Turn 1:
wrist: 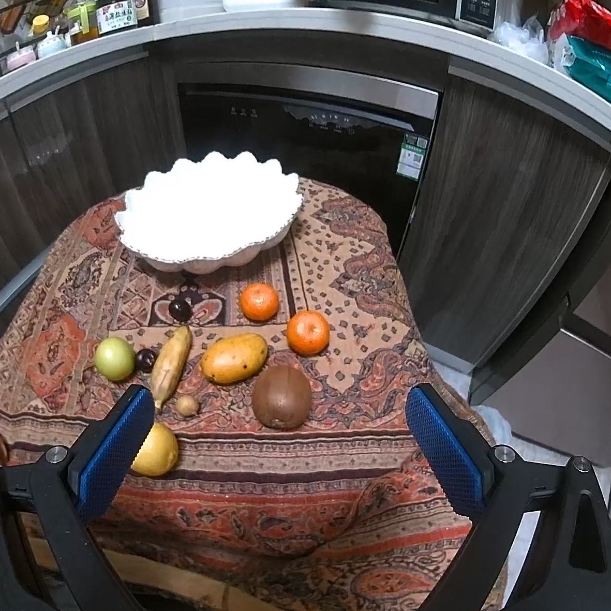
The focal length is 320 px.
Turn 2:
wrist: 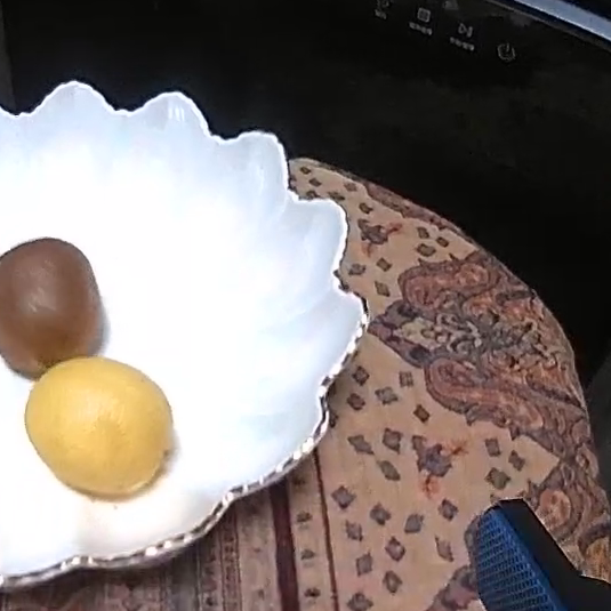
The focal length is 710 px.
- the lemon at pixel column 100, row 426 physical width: 63 millimeters
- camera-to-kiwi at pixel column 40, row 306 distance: 313 millimeters
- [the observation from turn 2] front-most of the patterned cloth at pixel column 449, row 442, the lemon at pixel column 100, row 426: the lemon
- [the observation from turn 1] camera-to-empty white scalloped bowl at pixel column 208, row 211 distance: 526 millimeters
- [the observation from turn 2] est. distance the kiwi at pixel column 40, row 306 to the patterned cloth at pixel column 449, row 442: 203 millimeters
